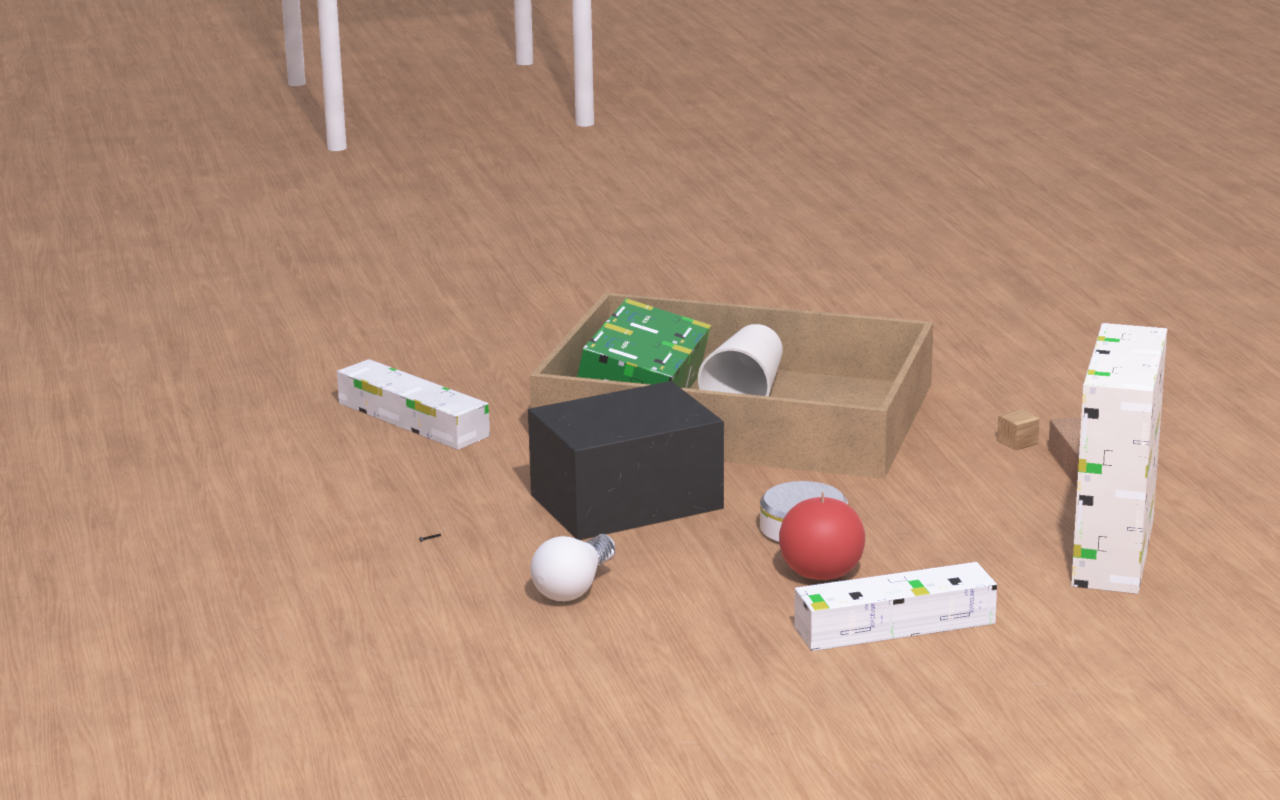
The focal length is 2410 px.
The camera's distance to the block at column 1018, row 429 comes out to 2.51 m.
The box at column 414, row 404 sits 2.57 m from the camera.
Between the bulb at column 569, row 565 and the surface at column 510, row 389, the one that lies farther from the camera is the surface at column 510, row 389.
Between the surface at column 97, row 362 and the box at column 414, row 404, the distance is 0.45 m.
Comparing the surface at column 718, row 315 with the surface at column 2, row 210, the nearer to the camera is the surface at column 718, row 315.
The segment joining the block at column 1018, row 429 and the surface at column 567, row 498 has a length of 0.50 m.
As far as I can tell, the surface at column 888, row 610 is 2.13 m from the camera.
